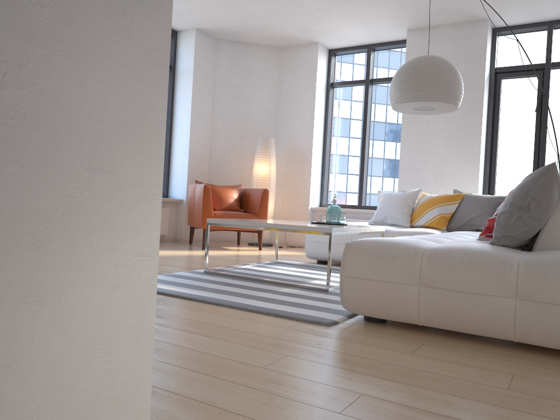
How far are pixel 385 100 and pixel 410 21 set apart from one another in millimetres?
1206

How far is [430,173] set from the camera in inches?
244

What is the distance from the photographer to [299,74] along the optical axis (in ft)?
23.7

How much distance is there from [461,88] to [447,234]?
3.94ft

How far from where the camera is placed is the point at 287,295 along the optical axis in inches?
120

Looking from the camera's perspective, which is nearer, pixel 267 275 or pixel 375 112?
pixel 267 275

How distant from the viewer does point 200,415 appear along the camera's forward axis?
129 cm

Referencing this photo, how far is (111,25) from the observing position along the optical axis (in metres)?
0.70

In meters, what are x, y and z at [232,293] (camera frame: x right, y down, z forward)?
(-0.29, 0.52, 3.00)

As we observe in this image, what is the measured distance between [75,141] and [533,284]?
1970 mm

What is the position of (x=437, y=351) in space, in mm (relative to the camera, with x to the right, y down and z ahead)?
(660, 593, 2036)

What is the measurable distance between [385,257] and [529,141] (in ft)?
15.2

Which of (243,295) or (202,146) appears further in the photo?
(202,146)

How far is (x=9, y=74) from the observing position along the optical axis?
58cm

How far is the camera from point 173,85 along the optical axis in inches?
273

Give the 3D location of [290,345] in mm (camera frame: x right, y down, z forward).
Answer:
(44, 558, 2001)

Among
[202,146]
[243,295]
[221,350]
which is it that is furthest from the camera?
[202,146]

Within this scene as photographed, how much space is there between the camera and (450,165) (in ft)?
20.0

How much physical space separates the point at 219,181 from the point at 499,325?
552 cm

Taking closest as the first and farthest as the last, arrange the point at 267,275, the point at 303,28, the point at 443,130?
the point at 267,275, the point at 443,130, the point at 303,28

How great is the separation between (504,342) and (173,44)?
20.0ft

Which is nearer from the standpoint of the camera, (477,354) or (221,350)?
(221,350)

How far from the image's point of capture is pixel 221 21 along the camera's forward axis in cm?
646
